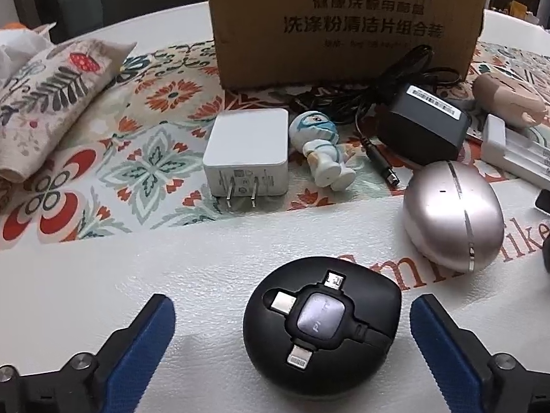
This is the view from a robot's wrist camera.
Input: If the floral tissue pouch were moved to the other side of the white plug adapter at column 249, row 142, which way would it travel in the picture, left or right?
Output: right
Input: Which would survive longer if the image were gradually cropped from the left: the floral tissue pouch or the beige round toy?
Output: the beige round toy
Input: If the photo were rotated 180 degrees, which side would the beige round toy end up on, right or left?
Output: left
